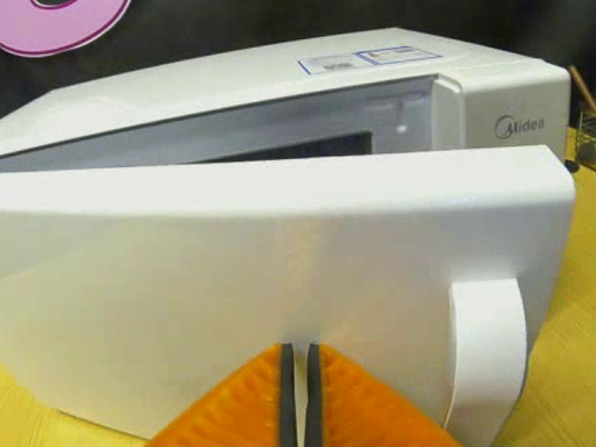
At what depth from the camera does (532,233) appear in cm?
11.6

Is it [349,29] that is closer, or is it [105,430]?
[105,430]

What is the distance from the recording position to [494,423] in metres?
0.137

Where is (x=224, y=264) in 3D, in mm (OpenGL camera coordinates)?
(-23, -15, -134)

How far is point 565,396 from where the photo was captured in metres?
0.256

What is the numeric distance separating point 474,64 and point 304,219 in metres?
0.166

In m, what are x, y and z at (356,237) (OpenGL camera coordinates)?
(0.016, -0.005, -0.122)

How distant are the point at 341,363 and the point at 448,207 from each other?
68 mm

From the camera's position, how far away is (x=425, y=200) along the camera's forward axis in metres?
0.114

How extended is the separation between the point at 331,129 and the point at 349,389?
149 mm

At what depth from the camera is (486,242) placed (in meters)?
0.119

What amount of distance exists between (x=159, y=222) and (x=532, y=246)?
0.114 metres

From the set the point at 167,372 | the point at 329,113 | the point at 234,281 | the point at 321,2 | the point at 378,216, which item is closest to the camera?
the point at 378,216

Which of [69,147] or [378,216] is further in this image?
[69,147]

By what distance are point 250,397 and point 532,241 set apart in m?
0.098

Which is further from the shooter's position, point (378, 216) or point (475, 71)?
point (475, 71)

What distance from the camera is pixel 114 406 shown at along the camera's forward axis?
0.756ft

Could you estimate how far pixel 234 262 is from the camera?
0.436ft

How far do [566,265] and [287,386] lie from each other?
0.376m

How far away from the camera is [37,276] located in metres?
0.156

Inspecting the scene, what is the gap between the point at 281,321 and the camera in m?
0.148

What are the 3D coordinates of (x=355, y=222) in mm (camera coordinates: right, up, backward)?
(16, 0, -119)

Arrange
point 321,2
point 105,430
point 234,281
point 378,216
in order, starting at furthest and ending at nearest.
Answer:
point 321,2
point 105,430
point 234,281
point 378,216
